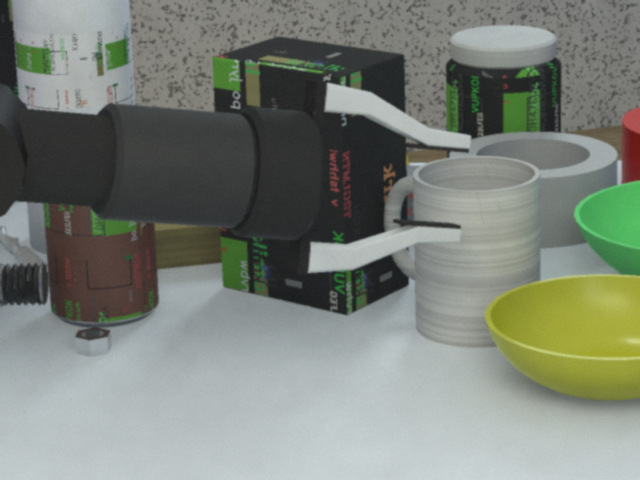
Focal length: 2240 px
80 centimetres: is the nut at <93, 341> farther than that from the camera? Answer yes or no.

Yes

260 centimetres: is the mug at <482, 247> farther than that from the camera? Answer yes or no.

No

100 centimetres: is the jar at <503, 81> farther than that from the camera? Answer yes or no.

Yes

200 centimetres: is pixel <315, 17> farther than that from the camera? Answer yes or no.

Yes

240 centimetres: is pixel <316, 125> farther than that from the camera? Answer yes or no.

No

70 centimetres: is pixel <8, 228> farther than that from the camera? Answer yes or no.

Yes

